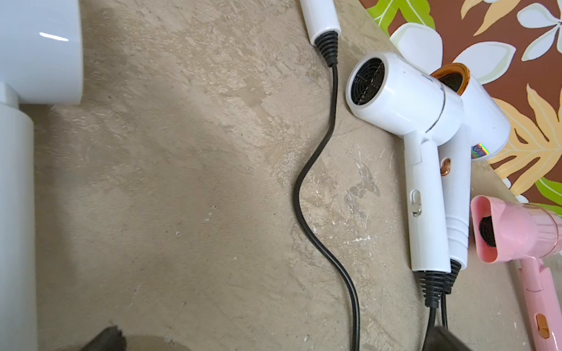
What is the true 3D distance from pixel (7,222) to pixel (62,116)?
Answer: approx 7.4 centimeters
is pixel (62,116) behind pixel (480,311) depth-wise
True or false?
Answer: False.
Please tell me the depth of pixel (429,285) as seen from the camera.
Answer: It's roughly 27.9 centimeters from the lens.
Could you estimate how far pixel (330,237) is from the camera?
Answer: The depth is 25.4 centimeters.
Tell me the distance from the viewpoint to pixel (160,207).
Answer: Depth: 18.3 centimeters.
